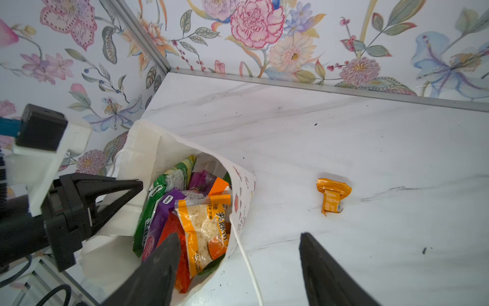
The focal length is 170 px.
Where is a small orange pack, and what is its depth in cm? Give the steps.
Position in the image: (333, 194)
Edge pixels: (323, 196), (350, 191)
Size in pixels = sqrt((350 - 323)^2 + (196 - 191)^2) = 27 px
Physical size: about 5.8 cm
Depth = focal length * physical size / size in pixels = 170 * 5.8 / 27 = 36.5 cm
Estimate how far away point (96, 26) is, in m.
0.53
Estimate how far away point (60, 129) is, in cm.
16.2
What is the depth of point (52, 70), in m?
0.47
